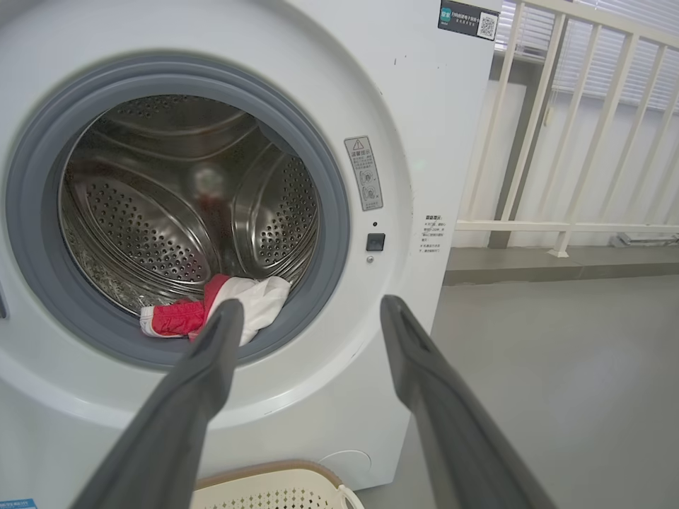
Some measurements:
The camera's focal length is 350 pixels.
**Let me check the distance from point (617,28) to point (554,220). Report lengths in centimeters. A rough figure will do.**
roughly 86 cm

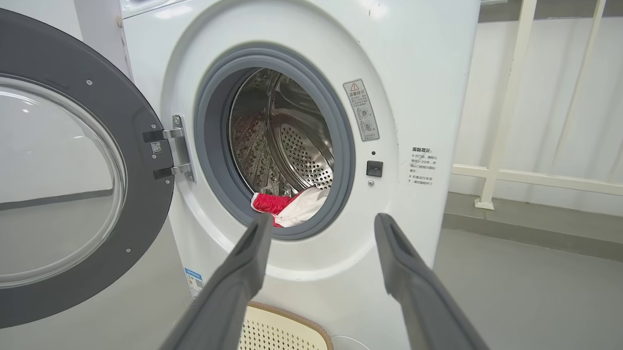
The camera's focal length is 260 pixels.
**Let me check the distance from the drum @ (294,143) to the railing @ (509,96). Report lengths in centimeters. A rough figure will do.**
roughly 88 cm

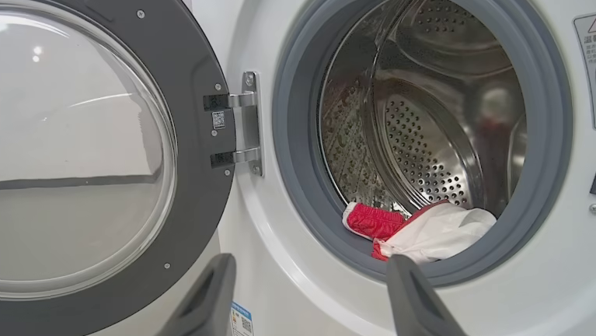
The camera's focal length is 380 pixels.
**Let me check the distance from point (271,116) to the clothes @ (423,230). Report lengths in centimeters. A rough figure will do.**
roughly 25 cm

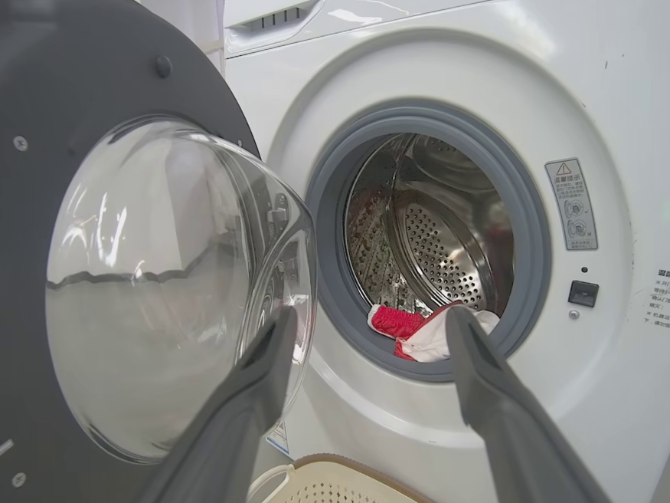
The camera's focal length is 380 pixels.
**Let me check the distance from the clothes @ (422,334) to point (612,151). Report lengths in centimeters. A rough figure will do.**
roughly 33 cm

